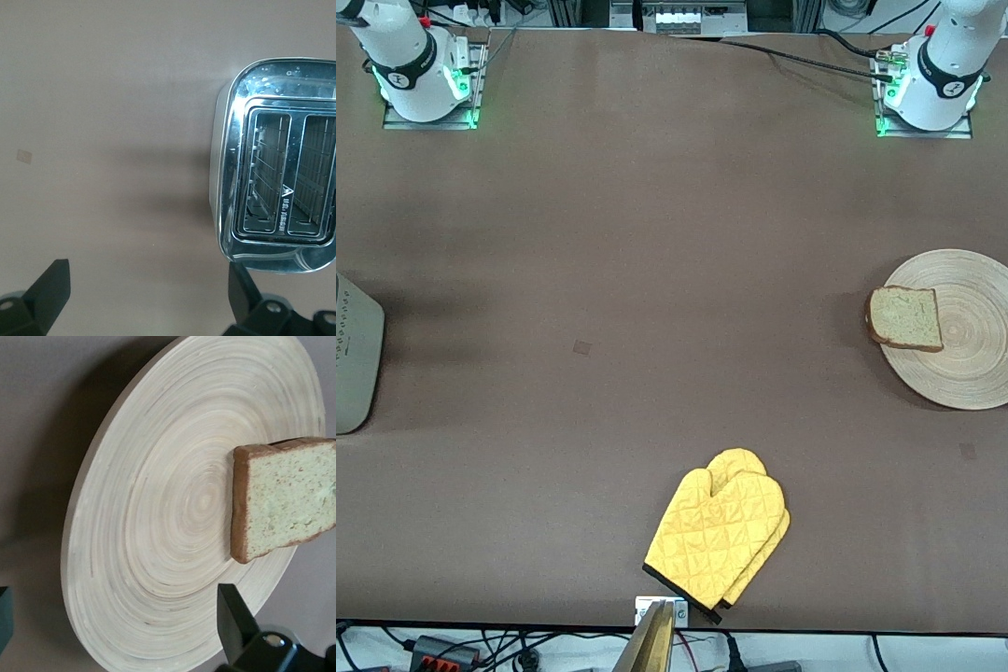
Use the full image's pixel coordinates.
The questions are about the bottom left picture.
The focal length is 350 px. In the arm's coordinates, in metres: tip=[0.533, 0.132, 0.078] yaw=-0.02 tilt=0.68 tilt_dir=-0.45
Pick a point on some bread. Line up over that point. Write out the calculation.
Bread: pixel (292, 495)
Spot straight below the gripper: (75, 551)
Offset right in the image ≈ 0.228 m
Offset up in the image ≈ -0.033 m, after correcting for the viewing angle (in raw pixels, the point is above the landing spot)
Image right, in the arm's axes = (cos(yaw), sin(yaw)) = (cos(-0.02), sin(-0.02)) = (1.000, -0.020)
Image up, in the arm's axes = (-sin(yaw), cos(yaw)) = (0.020, 1.000)
Move = offset right · image right + offset up · image up = 0.228 · (1.000, -0.020) + (-0.033) · (0.020, 1.000) = (0.227, -0.038) m
New position = tip + move = (0.533, 0.132) + (0.227, -0.038) = (0.760, 0.094) m
Distance to move = √(0.227² + (-0.038)²) = 0.230 m
Lined up before the move (within 0.02 m)? 0.230 ≥ 0.02, so no
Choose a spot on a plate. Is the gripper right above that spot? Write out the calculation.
Plate: pixel (162, 512)
Spot straight below the gripper: (75, 551)
Offset right in the image ≈ 0.090 m
Offset up in the image ≈ -0.018 m, after correcting for the viewing angle (in raw pixels, the point is above the landing spot)
Image right, in the arm's axes = (cos(yaw), sin(yaw)) = (cos(-0.02), sin(-0.02)) = (1.000, -0.020)
Image up, in the arm's axes = (-sin(yaw), cos(yaw)) = (0.020, 1.000)
Move = offset right · image right + offset up · image up = 0.090 · (1.000, -0.020) + (-0.018) · (0.020, 1.000) = (0.090, -0.020) m
New position = tip + move = (0.533, 0.132) + (0.090, -0.020) = (0.623, 0.112) m
Distance to move = √(0.090² + (-0.020)²) = 0.092 m
Lined up (within 0.02 m)? 0.092 ≥ 0.02, so no
